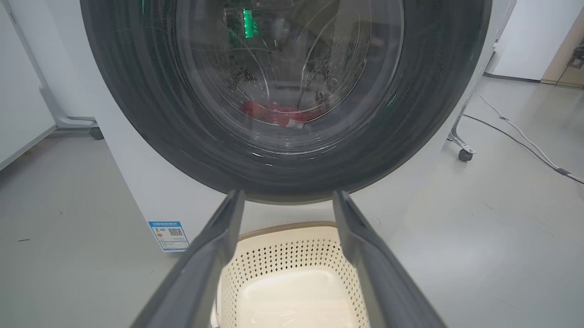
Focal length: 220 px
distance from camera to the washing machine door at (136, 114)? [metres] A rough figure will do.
About 0.27 m.

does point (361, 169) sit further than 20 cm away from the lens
Yep

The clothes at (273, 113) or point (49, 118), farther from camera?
Point (49, 118) lies farther out.

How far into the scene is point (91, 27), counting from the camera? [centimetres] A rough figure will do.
Looks like 19 cm.

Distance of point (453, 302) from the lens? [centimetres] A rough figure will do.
It's roughly 47 cm from the lens.

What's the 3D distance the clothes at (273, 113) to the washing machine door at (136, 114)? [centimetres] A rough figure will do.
About 21 cm.

